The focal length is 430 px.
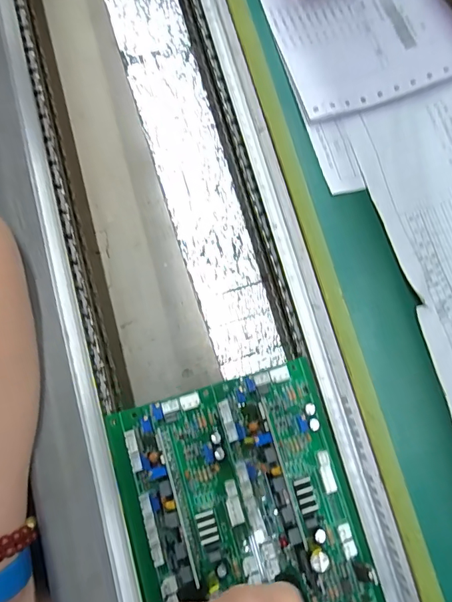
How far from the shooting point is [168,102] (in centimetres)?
43.0

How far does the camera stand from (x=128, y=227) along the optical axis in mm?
411

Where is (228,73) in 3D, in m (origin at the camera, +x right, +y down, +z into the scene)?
(0.003, -0.168, 0.321)

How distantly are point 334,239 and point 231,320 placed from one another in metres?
0.134

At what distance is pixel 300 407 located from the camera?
0.275m

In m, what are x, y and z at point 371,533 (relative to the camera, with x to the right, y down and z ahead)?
(0.089, 0.142, 0.257)

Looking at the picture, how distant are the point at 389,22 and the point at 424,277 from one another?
0.645 feet

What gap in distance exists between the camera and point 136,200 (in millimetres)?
414

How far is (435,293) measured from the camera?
0.934 feet

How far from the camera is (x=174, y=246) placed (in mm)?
402

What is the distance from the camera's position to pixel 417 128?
306 millimetres

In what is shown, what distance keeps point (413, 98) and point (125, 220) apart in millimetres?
262

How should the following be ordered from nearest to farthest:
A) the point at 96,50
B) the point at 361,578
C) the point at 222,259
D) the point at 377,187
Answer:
the point at 361,578
the point at 377,187
the point at 222,259
the point at 96,50

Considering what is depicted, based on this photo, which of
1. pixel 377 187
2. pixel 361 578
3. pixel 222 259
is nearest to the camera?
pixel 361 578

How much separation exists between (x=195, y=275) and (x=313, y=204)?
14.4cm

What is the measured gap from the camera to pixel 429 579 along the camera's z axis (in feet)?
0.802

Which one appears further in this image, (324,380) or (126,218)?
(126,218)

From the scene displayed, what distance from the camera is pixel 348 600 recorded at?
0.831ft

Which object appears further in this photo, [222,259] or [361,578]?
[222,259]

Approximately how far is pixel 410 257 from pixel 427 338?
0.056 meters

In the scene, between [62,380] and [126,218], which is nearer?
[62,380]

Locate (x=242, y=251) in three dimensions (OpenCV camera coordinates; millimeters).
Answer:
(16, -46, 400)

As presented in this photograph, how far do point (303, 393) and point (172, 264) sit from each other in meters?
0.183
